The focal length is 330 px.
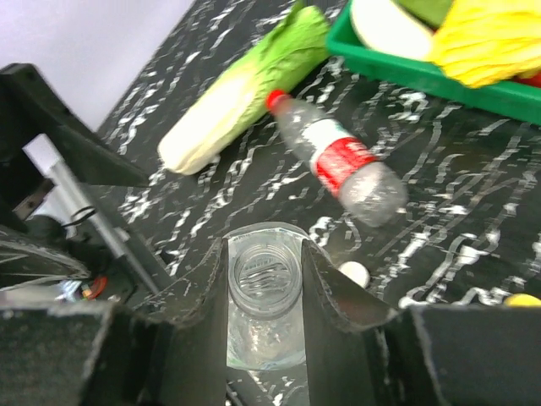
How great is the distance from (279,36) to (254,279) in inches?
15.16

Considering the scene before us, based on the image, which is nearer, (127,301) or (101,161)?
(101,161)

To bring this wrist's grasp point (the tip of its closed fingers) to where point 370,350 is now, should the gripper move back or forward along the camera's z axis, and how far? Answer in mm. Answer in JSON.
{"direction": "back", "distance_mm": 98}

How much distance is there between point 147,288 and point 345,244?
30.3cm

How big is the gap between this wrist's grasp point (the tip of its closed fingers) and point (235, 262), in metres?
0.017

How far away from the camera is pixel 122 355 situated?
0.045m

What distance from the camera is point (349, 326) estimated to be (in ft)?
0.209

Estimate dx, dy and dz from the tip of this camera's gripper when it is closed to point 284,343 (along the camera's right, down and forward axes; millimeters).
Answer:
(6, 41, -4)

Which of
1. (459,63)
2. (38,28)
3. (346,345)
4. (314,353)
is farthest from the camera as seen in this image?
(38,28)

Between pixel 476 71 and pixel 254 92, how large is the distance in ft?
0.844

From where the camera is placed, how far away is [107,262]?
20.96 inches

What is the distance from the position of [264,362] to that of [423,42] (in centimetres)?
37.5

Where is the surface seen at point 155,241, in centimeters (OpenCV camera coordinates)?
(-18.5, 5.5, 51.8)

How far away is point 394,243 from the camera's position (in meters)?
0.363

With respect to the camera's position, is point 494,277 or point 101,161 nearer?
point 101,161

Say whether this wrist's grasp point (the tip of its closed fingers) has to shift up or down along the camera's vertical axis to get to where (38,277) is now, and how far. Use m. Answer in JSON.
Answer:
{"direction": "down", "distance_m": 0.028}

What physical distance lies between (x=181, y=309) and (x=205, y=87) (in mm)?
567

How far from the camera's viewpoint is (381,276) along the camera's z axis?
1.176 ft

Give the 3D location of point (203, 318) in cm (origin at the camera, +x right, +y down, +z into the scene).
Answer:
(-1.7, 2.7, 8.1)

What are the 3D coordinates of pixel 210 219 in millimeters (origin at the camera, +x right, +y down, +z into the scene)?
(-93, 19, 485)

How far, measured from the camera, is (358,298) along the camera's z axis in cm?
8.3

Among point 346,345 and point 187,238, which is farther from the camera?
point 187,238

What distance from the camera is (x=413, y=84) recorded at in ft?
1.304

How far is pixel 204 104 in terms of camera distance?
0.456m

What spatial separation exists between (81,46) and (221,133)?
1.305ft

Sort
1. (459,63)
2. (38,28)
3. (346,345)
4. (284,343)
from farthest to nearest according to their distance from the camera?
(38,28), (459,63), (284,343), (346,345)

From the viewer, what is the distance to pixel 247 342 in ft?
0.469
